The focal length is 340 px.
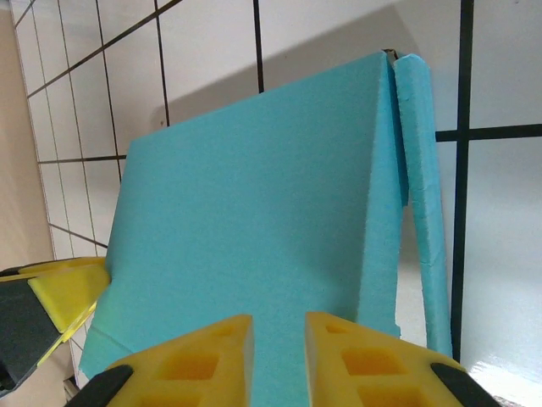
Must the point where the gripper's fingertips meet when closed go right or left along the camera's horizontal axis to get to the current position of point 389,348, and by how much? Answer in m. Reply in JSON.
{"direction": "right", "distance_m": 0.022}

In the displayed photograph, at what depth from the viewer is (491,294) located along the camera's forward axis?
0.400 feet

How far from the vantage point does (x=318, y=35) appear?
153 mm

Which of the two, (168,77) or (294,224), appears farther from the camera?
(168,77)

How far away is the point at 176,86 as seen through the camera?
236 millimetres

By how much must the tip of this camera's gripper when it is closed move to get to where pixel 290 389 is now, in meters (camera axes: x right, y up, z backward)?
(0.004, -0.022, -0.010)

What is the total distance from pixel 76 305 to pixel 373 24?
0.686 feet

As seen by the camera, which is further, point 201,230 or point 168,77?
point 168,77

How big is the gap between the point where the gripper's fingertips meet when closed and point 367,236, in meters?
0.04

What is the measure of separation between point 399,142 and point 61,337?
0.672 ft

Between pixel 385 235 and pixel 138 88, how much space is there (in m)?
0.24

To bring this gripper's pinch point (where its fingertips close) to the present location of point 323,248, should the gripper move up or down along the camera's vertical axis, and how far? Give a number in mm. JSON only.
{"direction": "up", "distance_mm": 21}

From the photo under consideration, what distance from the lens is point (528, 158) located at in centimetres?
10.8

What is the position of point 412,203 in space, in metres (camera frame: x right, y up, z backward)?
(0.053, 0.001, -0.125)

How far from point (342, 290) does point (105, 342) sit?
15.7 cm

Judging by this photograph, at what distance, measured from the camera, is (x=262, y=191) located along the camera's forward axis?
0.425ft

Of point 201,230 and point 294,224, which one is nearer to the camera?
point 294,224

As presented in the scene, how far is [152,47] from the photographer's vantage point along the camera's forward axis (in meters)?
0.25

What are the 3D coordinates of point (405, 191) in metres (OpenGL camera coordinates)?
(0.050, 0.006, -0.124)

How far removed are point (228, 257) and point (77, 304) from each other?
0.11m

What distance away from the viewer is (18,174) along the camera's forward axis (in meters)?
0.59

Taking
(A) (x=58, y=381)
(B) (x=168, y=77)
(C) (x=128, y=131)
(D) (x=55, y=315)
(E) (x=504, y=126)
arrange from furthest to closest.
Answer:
(A) (x=58, y=381)
(C) (x=128, y=131)
(B) (x=168, y=77)
(D) (x=55, y=315)
(E) (x=504, y=126)

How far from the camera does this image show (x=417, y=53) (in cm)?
12.6

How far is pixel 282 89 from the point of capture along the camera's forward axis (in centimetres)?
13.5

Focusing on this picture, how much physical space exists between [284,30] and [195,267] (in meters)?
0.12

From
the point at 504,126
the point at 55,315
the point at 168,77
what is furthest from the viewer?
the point at 168,77

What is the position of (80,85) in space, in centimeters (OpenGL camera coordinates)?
(-20.6, 13.2, -35.9)
